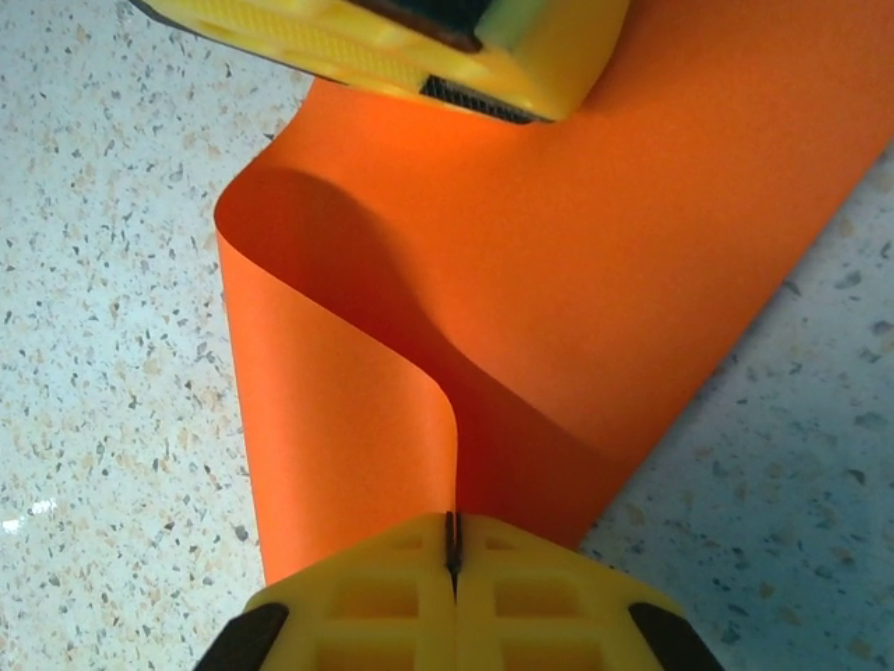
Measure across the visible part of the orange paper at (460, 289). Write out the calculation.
Actual size ≈ 10.7 cm
Edge pixels: (229, 316), (804, 249)
Size in the image = √((804 - 229)² + (316 - 249)²) = 579 px
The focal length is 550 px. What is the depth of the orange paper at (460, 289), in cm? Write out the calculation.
Distance = focal length · actual size / size in the image = 550 · 10.7 / 579 = 10.2 cm
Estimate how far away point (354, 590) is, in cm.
7.0
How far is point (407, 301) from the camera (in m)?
0.105
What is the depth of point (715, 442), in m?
0.086
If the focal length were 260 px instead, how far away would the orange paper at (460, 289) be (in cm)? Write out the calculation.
Distance = focal length · actual size / size in the image = 260 · 10.7 / 579 = 4.8 cm
